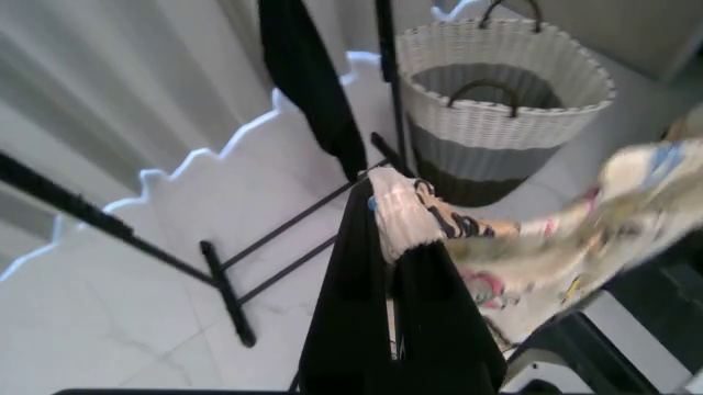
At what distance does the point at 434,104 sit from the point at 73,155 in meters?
1.088

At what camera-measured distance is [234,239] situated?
1.202 metres

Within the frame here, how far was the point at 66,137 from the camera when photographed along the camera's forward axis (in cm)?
105.8

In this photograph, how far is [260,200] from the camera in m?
1.259

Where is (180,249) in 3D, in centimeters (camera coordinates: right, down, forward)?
(-56.5, 16.1, 121.0)

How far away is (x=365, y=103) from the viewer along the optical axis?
1376 mm

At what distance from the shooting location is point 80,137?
3.593 feet

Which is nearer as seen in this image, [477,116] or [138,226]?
[477,116]

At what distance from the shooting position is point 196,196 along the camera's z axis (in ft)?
4.256

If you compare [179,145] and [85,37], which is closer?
[85,37]

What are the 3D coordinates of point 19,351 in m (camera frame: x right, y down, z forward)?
(-1.024, 0.466, 1.113)

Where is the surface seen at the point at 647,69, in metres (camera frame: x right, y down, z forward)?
(1.067, -0.474, 1.245)

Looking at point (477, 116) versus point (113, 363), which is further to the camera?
point (113, 363)

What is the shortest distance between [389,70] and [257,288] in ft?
2.427

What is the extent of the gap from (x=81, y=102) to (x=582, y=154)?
1562 mm

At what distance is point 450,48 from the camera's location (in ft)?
3.199

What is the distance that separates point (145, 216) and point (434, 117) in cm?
106.3

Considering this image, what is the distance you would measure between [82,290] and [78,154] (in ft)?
1.490

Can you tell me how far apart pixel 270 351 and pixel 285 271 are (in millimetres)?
234

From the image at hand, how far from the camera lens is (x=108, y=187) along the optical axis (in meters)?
1.242

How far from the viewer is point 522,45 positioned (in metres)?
0.910
